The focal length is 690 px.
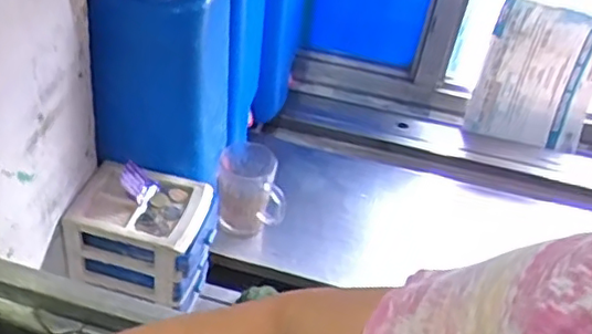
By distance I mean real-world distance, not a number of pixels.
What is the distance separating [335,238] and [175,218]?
0.33 meters

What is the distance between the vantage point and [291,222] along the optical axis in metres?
1.10

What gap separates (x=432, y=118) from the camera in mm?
1482

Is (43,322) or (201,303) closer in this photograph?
(43,322)

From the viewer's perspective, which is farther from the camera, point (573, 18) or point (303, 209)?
point (573, 18)

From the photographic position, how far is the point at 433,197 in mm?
1272

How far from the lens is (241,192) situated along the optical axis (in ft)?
3.38

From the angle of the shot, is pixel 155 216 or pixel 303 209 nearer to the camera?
pixel 155 216

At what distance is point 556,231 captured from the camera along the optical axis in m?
1.34

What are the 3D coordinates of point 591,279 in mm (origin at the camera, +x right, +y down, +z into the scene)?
(114, 44, 280)

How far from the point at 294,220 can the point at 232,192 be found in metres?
0.13

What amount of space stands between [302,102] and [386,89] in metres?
0.18

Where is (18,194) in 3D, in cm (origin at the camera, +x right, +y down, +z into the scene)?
(-29.8, 2.8, 71.2)

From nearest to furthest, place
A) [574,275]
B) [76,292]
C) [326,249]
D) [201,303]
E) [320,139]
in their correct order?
1. [574,275]
2. [76,292]
3. [201,303]
4. [326,249]
5. [320,139]

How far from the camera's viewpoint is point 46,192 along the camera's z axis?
78.0cm

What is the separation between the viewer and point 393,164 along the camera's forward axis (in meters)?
1.32

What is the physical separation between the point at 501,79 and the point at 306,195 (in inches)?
21.03

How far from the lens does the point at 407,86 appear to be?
148.9 cm

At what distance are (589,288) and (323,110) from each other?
1.17m

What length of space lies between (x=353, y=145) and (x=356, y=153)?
0.69 inches

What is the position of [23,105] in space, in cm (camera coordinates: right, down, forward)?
(-28.2, -6.4, 69.4)

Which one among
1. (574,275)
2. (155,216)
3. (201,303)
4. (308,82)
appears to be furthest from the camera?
(308,82)

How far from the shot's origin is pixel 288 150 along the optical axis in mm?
1259
